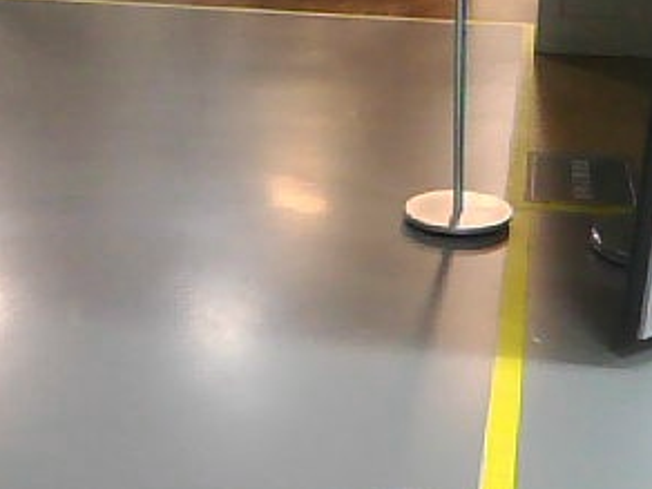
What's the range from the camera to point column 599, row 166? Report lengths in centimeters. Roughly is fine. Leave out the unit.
314
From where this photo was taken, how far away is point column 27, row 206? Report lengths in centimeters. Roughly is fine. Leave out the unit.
284
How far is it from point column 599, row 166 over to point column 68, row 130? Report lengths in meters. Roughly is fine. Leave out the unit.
1.62
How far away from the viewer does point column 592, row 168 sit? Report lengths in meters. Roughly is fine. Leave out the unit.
3.12
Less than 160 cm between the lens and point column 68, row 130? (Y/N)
N
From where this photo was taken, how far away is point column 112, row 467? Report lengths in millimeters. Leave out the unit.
1712
